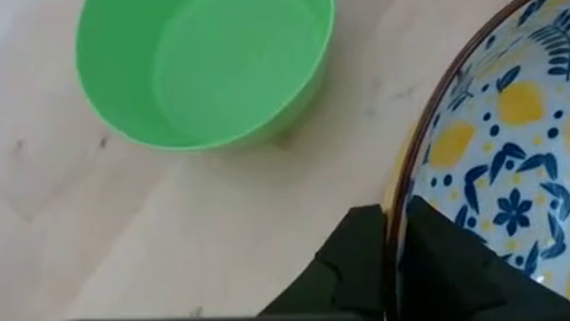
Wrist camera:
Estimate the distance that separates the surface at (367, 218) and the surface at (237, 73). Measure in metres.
0.16 metres.

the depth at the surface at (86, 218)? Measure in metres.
0.25 metres.

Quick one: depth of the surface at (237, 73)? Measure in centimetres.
24 centimetres.

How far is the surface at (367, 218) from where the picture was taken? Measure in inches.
4 inches.

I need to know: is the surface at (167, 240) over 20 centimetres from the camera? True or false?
True.

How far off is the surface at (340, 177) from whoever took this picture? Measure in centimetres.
22 centimetres.

